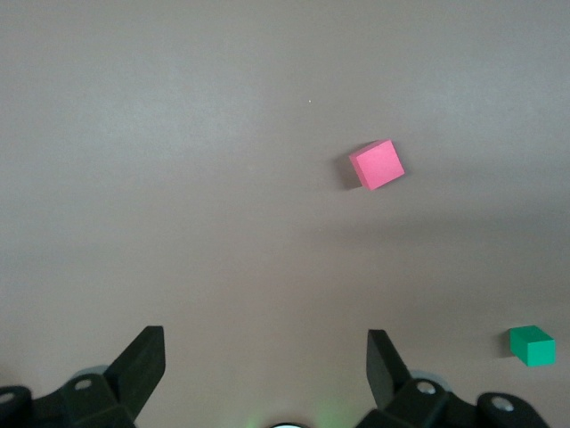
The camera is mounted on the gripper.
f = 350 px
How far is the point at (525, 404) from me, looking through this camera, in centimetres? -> It's roughly 9.7 cm from the lens.
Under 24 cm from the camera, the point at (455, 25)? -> No.
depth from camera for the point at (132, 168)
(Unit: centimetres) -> 59.2 cm from the camera.
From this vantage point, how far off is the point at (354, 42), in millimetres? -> Depth: 552 mm.
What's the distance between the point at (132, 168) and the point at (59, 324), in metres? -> Estimated: 0.339 m.
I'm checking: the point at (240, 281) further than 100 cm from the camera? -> No.
